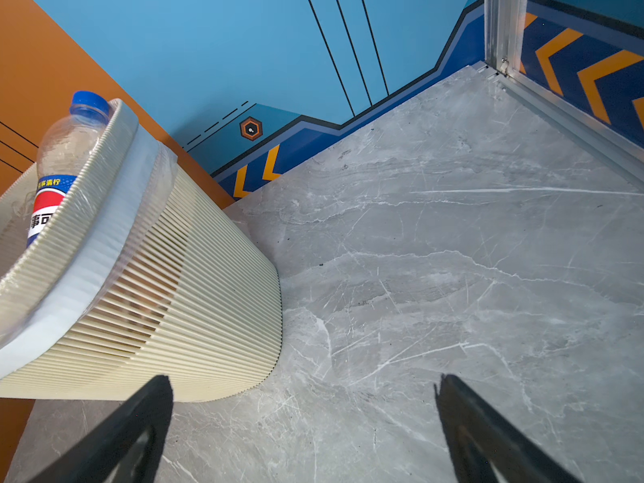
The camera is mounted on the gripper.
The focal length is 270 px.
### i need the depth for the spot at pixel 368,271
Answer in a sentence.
The spot at pixel 368,271 sits 38.8 centimetres from the camera.

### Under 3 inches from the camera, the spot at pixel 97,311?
no

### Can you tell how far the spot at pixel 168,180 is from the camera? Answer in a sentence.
From the viewpoint of this photo, the spot at pixel 168,180 is 25.8 centimetres away.

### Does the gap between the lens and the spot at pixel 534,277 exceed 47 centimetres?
no

